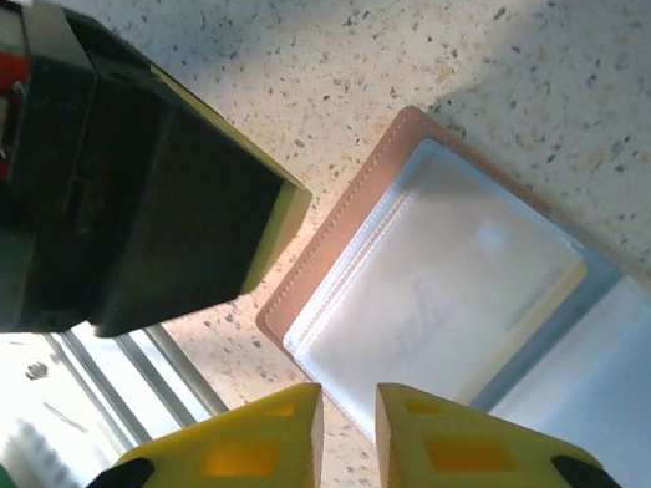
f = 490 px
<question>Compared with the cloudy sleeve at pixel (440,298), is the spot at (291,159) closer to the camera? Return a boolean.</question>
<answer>false</answer>
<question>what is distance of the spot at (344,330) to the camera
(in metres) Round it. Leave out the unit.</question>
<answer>0.18</answer>
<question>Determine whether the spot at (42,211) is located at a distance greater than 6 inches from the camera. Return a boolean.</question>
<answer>false</answer>
